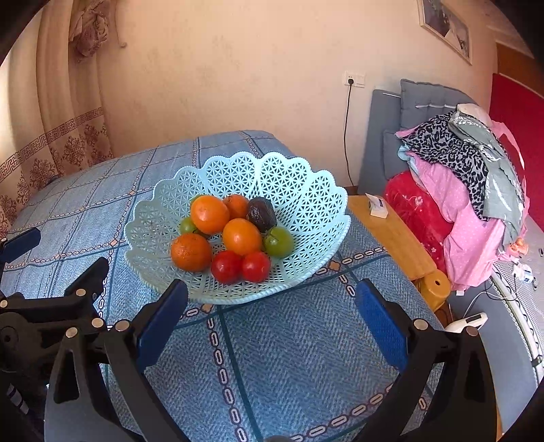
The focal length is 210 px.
(1) What's the range from the camera to the light blue lattice basket at 299,190?
Solution: Roughly 24.6 cm.
(2) Is it the blue patterned tablecloth at 289,340 or the wooden side table at 394,235 that's farther from the camera?
Solution: The more distant is the wooden side table.
(3) Depth to the spot at 429,112, please.
Solution: It's roughly 98.0 cm from the lens.
